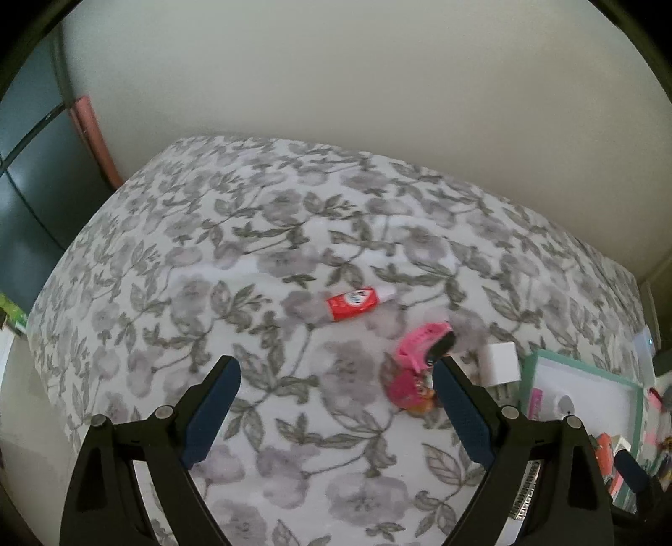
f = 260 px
### How far does the camera sit from the surface at (x=240, y=125)?
1. 110.2 centimetres 2. 52.0 centimetres
2

### How far does the surface at (x=402, y=231) lie from the point of view of this shot?
1. 16.8 centimetres 2. 33.0 centimetres 3. 8.5 centimetres 4. 4.3 centimetres
2

### How far is the surface at (x=470, y=92) from where the picture was taken?
1. 51.1 centimetres 2. 29.3 centimetres
2

### How far away does the surface at (x=334, y=213) sit from the point where this was shot?
1. 35.6 centimetres 2. 16.4 centimetres 3. 7.5 centimetres
1

